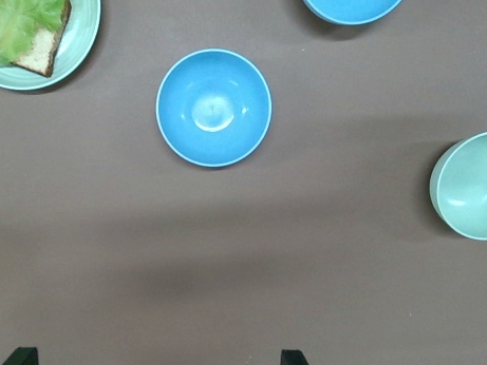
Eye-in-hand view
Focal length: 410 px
Prompt: Hey, how wide's the blue bowl at (212, 101) (centimeters)?
Response: approx. 13.3 cm

Prompt: the depth at the blue bowl at (212, 101) (centimeters)?
Response: approx. 50.7 cm

